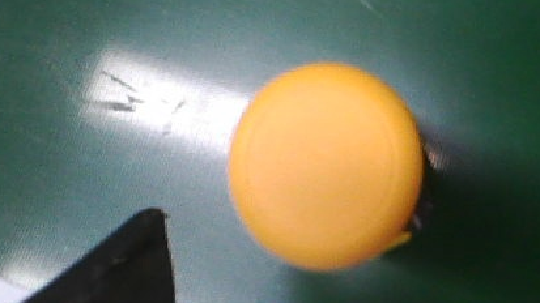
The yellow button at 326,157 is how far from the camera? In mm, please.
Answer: 120 millimeters
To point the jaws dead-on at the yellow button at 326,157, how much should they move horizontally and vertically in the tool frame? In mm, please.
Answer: Left 8 millimeters, up 15 millimeters
